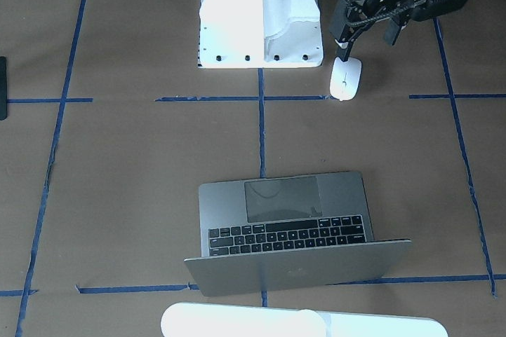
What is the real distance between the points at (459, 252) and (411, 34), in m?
0.523
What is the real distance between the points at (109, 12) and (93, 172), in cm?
40.2
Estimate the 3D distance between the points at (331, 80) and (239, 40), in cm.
22.2
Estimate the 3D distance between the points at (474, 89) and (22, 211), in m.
0.928
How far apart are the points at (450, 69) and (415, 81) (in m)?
0.098
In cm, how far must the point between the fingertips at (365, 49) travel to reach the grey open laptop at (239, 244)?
38.1
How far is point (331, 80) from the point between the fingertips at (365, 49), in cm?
27.4
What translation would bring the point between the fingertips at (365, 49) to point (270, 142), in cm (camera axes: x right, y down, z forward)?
-15.5, 10.1, 22.8
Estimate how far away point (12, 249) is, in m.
0.844
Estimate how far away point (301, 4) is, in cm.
104.0
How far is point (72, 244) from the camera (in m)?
0.850
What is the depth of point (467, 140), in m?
0.975
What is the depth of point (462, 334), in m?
0.815
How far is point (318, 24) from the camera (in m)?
1.070
